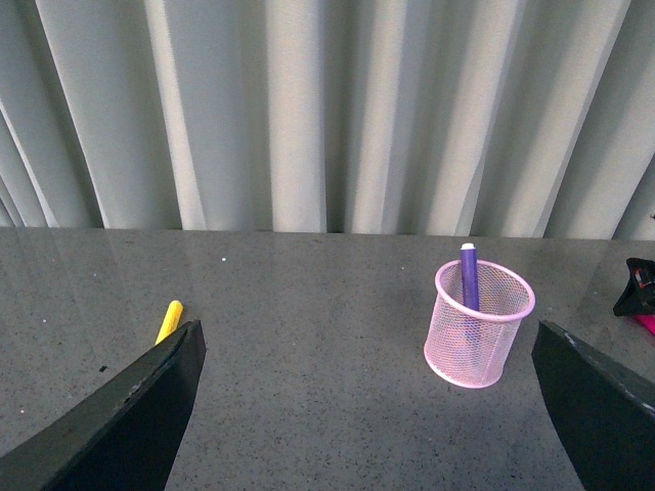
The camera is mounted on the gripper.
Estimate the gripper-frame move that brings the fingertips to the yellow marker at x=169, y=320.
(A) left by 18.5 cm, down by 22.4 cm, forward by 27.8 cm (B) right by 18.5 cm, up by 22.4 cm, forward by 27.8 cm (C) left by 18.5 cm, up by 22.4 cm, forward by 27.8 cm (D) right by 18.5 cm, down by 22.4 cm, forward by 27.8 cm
A
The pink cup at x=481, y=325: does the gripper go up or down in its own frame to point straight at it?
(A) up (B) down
B
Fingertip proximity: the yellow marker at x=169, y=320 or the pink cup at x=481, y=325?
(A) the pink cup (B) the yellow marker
A
